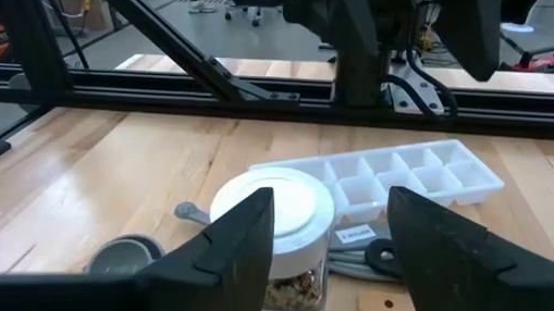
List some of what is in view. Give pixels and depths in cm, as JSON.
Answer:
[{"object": "pale grey tray-like utensil", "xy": [388, 176], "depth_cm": 26.7}]

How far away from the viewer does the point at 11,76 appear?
0.467m

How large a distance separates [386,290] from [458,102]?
263 millimetres

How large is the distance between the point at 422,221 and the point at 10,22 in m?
0.454

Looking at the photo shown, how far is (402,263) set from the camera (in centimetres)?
9.4

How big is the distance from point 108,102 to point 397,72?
0.333 meters

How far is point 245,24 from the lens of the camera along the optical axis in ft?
11.052

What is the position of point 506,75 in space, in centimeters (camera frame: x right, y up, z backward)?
(32.1, 11.2, -46.8)

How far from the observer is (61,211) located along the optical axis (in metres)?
0.285

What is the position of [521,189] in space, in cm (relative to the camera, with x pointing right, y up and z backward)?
(20.3, -2.8, -27.9)

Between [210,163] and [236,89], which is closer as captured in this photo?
[210,163]

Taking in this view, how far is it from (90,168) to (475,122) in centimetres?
37.1

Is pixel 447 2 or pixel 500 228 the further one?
pixel 500 228

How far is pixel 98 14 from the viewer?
3.315 m

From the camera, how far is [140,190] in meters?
0.300

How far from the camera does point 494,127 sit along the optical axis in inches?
13.55

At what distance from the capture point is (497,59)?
5.60 inches

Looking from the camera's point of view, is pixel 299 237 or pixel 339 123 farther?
pixel 339 123
